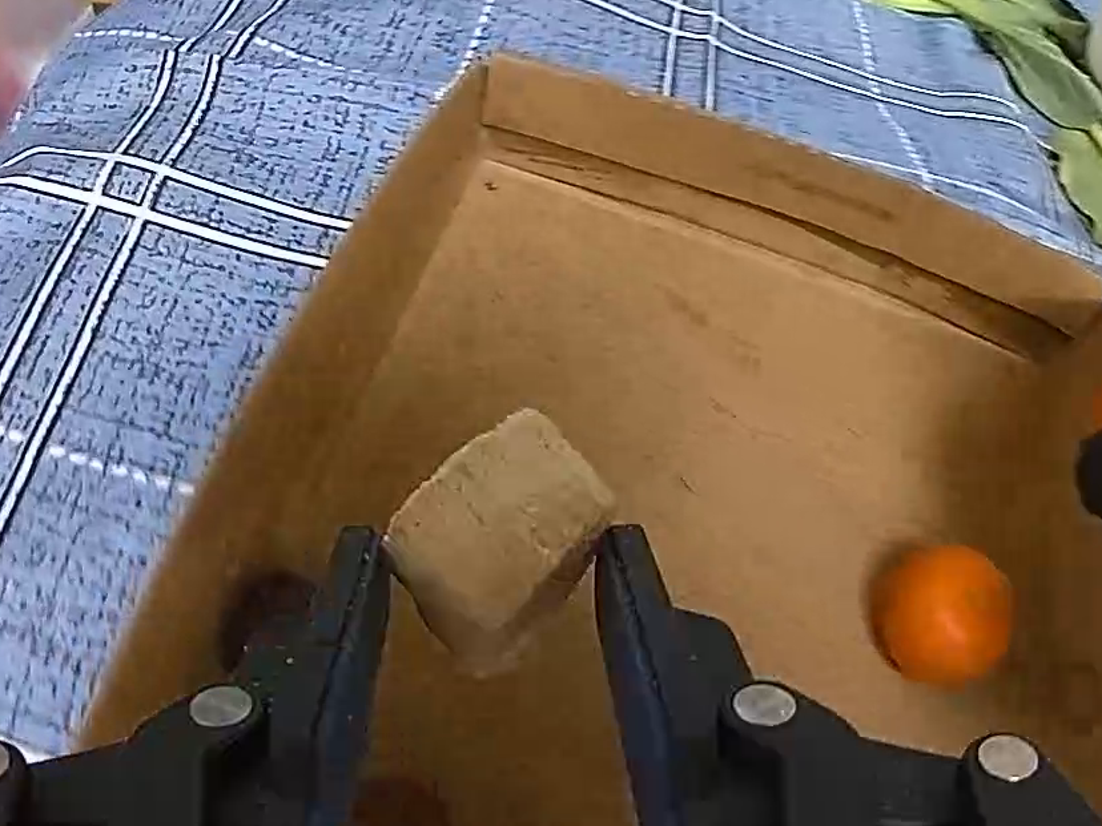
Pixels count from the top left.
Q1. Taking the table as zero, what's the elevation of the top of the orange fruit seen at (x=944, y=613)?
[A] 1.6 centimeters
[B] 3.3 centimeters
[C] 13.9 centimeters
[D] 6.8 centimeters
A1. B

